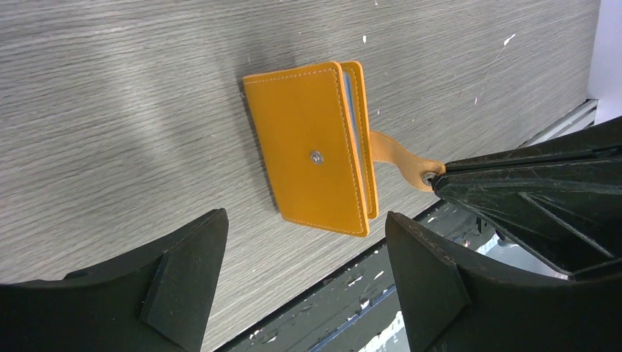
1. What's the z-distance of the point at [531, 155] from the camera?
~14.3 cm
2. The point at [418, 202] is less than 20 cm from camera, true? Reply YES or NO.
NO
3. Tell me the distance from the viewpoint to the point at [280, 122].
~19.3 cm
